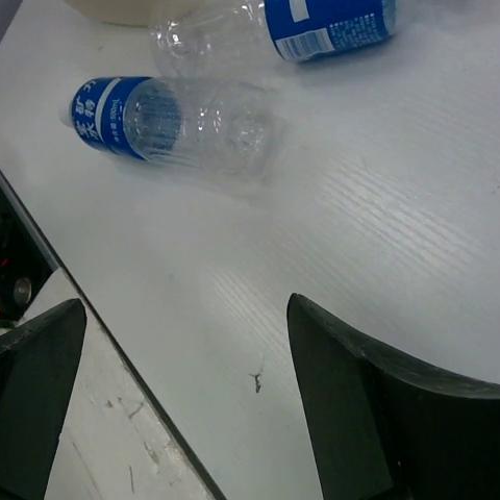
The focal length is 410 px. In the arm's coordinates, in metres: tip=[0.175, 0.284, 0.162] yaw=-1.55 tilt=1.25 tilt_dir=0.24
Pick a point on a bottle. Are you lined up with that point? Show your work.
Bottle: at (213, 36)
Spot straight below the gripper: (315, 337)
Offset right in the picture ≈ -0.056 m
Offset up in the picture ≈ 0.253 m
Picture right, in the arm's axes = (cos(yaw), sin(yaw)) = (cos(-1.55), sin(-1.55)) = (0.021, -1.000)
Picture up, in the arm's axes = (-sin(yaw), cos(yaw)) = (1.000, 0.021)
Move = offset right × picture right + offset up × picture up = -0.056 × (0.021, -1.000) + 0.253 × (1.000, 0.021) = (0.252, 0.061) m
Goal = tip + move = (0.175, 0.284) + (0.252, 0.061) = (0.427, 0.345) m
Length of the move = √(0.252² + 0.061²) = 0.259 m
Lined up (within 0.02 m)? 0.259 ≥ 0.02, so no
